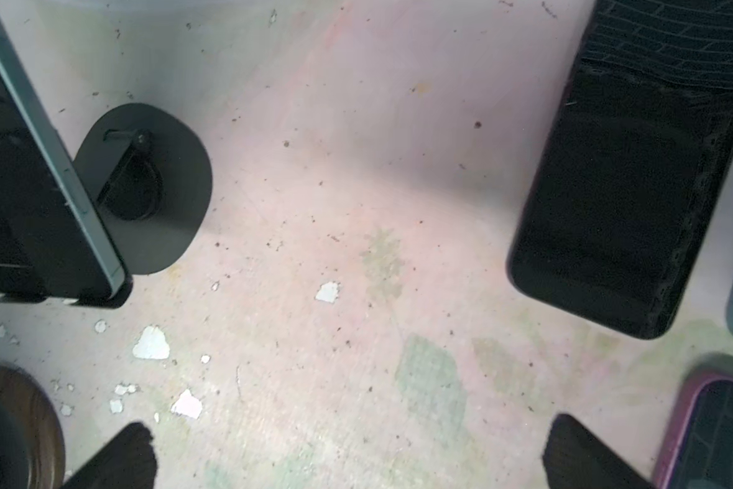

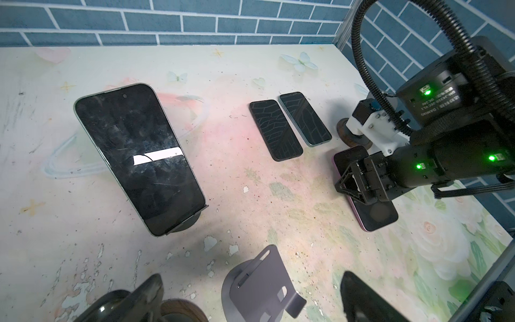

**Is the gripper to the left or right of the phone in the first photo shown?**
left

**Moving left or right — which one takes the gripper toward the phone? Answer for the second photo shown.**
left

